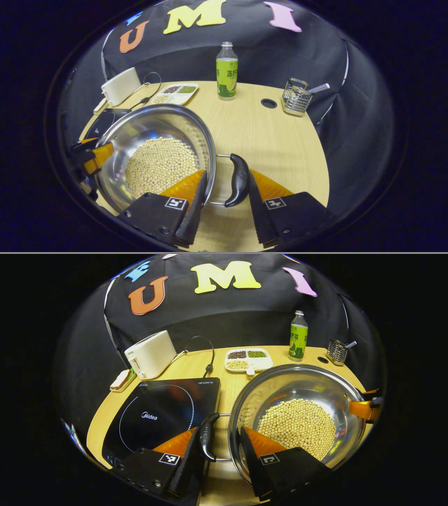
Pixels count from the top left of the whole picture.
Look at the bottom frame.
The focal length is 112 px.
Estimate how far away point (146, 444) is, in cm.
12.0
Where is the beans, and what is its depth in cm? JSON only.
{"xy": [298, 425], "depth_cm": 15.5}
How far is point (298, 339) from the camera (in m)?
0.264
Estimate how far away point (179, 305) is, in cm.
40.6
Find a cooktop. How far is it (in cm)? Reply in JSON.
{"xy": [160, 411], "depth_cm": 17.8}
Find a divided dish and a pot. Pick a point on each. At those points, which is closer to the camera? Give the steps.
Divided dish: at (248, 359), depth ~ 34.2 cm
Pot: at (298, 383), depth ~ 19.6 cm
Compare the depths: 19.6 < 34.2
Closer to the camera: pot
